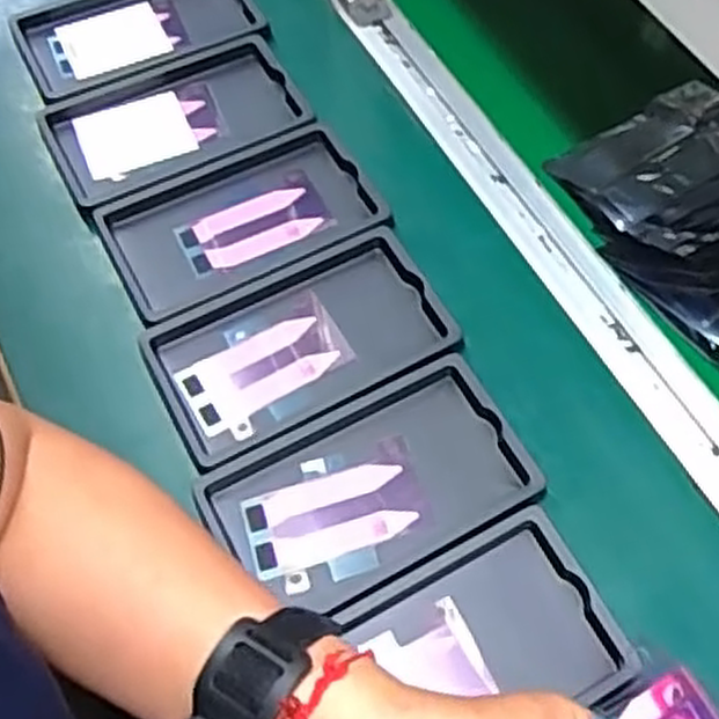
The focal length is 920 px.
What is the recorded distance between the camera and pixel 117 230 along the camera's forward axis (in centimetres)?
56.4

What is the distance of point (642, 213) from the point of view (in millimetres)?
539

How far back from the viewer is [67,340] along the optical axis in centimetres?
53.2

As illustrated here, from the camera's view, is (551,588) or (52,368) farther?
(52,368)

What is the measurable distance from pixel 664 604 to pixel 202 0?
1.698 feet

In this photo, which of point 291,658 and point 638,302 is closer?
point 291,658

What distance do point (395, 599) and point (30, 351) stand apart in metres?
0.247

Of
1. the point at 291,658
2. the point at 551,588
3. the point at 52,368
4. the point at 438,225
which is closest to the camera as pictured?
the point at 291,658

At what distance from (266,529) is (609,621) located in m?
0.174

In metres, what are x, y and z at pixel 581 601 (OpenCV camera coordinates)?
(0.110, 0.119, 0.457)

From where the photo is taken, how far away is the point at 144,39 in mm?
650

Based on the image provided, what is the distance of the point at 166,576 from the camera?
0.383 metres

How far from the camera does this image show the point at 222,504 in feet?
1.584

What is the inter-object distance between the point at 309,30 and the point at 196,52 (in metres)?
0.087

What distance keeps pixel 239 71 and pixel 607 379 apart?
1.082 feet

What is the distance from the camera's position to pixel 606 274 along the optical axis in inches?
21.89

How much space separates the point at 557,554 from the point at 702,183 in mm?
248

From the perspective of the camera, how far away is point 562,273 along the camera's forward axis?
563 mm

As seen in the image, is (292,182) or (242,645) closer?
(242,645)

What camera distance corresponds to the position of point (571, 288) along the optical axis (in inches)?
21.93

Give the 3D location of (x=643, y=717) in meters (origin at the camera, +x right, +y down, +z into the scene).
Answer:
(0.109, 0.137, 0.356)

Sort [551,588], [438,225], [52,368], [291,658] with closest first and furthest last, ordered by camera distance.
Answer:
1. [291,658]
2. [551,588]
3. [52,368]
4. [438,225]

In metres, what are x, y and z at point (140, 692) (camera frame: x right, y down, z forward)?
(-0.085, 0.130, 0.379)
